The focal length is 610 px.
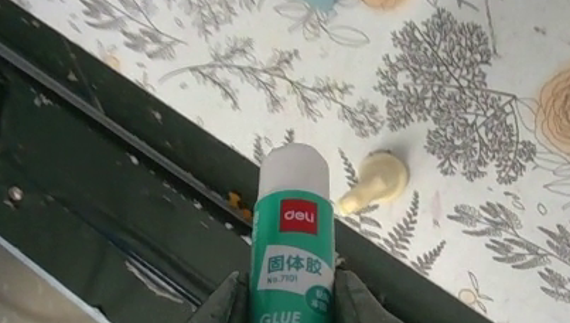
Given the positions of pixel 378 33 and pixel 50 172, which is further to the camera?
pixel 50 172

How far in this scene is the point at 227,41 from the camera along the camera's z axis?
1.063 feet

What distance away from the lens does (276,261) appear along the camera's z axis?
0.428 ft

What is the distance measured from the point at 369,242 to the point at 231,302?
8.25 inches

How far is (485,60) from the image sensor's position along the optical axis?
27.0 cm

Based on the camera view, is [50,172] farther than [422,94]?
Yes

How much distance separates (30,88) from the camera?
0.395m

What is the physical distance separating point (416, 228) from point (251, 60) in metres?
0.120

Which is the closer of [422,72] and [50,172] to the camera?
[422,72]

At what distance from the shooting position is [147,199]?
374 mm

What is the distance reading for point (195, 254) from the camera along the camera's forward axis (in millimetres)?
368

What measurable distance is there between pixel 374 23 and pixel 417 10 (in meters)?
0.021

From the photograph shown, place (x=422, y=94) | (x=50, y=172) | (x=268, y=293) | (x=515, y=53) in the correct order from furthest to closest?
(x=50, y=172) > (x=422, y=94) > (x=515, y=53) > (x=268, y=293)

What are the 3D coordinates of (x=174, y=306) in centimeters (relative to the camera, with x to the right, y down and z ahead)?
(-7.0, 9.2, 38.3)

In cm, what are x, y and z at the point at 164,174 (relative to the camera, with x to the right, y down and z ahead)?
(-7.2, 0.9, 36.7)

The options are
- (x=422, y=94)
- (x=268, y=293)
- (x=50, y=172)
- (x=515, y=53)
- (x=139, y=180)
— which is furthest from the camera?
(x=50, y=172)

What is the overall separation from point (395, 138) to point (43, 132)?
23.3 centimetres

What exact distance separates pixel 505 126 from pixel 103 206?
24.8cm

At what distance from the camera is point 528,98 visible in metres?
0.265

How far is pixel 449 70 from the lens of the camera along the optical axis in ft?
0.911

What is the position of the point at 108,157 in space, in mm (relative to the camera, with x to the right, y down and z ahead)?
(-109, -2, 380)

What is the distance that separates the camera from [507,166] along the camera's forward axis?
276mm

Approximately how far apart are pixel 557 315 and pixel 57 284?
0.325 meters
